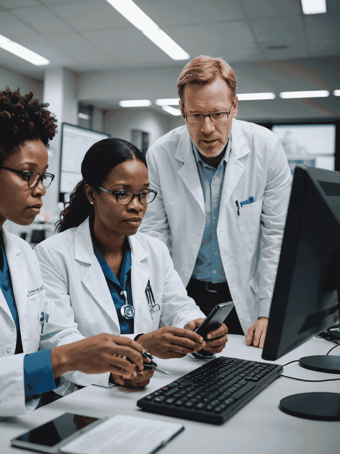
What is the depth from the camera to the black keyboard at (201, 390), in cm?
90.2
